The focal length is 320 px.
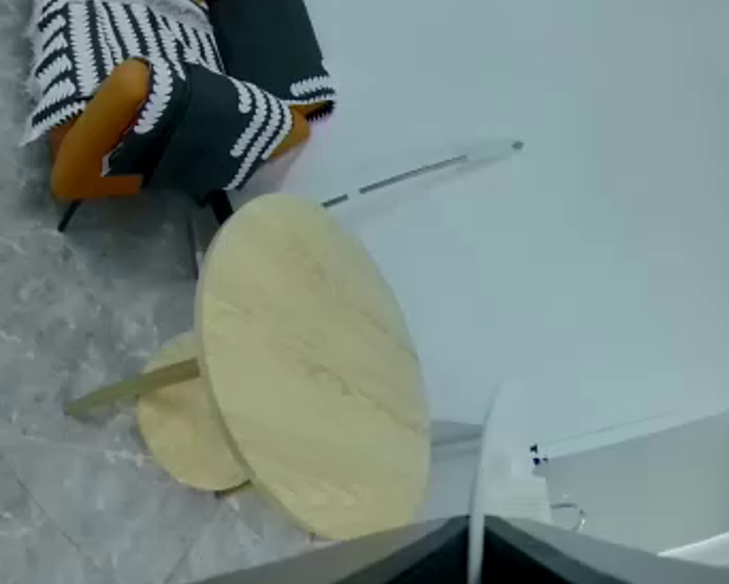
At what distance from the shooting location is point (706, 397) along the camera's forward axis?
0.75 metres

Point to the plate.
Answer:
(480,521)

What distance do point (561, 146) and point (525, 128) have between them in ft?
0.39

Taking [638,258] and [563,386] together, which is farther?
[563,386]

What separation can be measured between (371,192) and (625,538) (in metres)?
2.35

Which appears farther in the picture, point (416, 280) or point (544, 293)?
point (416, 280)

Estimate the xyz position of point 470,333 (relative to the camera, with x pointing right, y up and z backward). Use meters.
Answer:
(0.361, -0.139, -1.073)

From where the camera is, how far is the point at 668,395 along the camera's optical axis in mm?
821

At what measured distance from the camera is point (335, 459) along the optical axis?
389 millimetres

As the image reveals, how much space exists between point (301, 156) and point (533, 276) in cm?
86.8

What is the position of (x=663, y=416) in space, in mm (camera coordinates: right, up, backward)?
(1176, -464, -840)

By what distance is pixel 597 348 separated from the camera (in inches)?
35.68

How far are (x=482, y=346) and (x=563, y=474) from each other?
0.85 m

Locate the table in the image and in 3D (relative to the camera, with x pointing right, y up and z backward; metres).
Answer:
(312, 361), at (-0.072, -0.090, -0.438)

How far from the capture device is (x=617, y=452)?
1.03 m

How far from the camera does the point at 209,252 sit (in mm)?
365

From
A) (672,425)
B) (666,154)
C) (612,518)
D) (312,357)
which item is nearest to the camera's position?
(312,357)

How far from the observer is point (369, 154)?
1.05m

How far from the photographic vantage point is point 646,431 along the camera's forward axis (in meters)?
0.88
